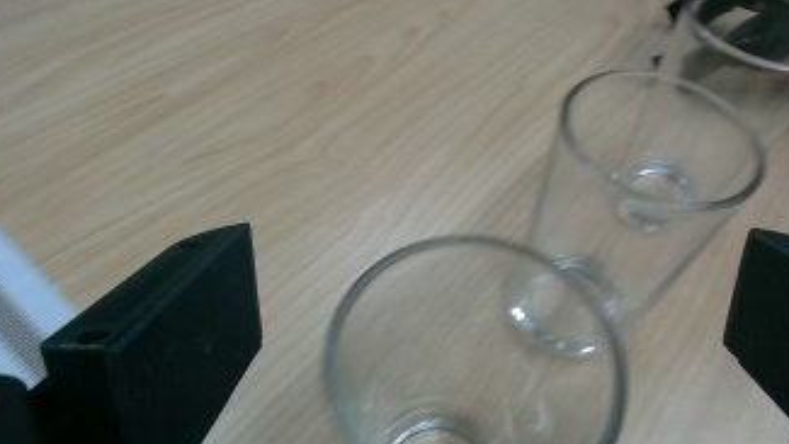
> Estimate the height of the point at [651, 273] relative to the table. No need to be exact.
8 cm
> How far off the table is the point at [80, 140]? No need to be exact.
0 cm
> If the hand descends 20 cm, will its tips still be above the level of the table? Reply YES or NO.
NO
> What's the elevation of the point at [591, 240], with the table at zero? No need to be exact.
8 cm
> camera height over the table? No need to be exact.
21 cm
